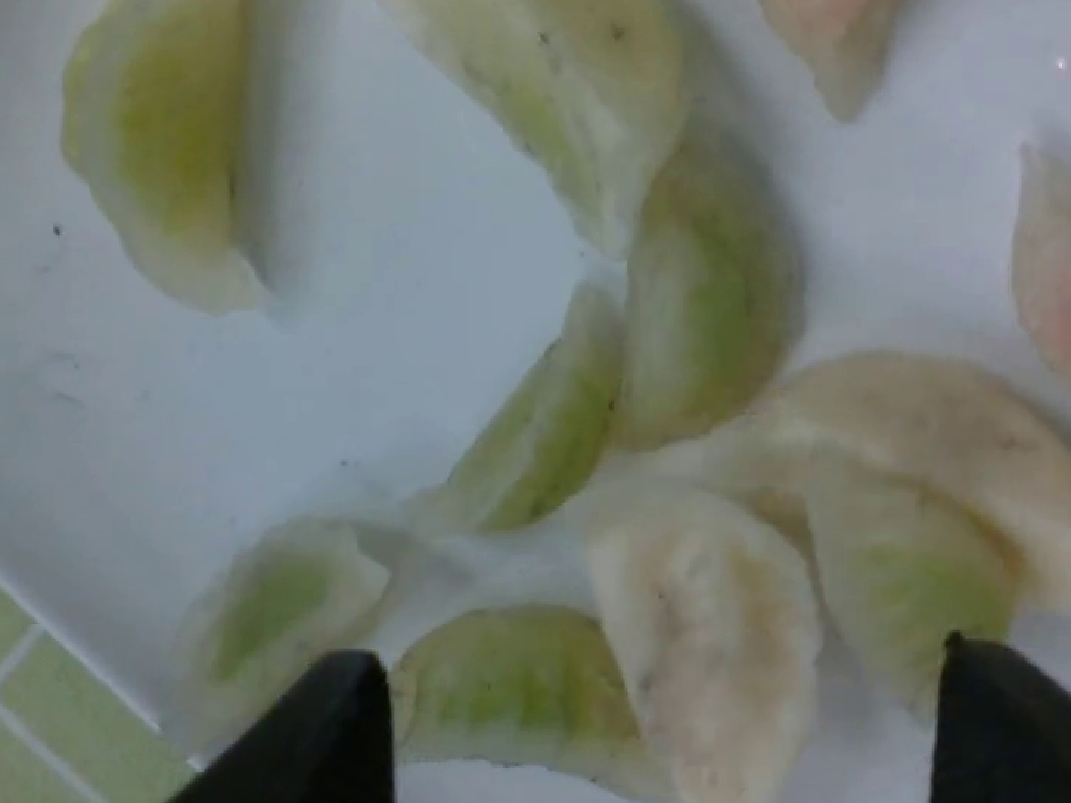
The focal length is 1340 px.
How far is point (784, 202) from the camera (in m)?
0.201
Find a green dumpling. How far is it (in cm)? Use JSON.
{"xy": [511, 688], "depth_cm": 22.1}
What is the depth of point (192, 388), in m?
0.237
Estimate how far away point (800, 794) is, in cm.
23.0
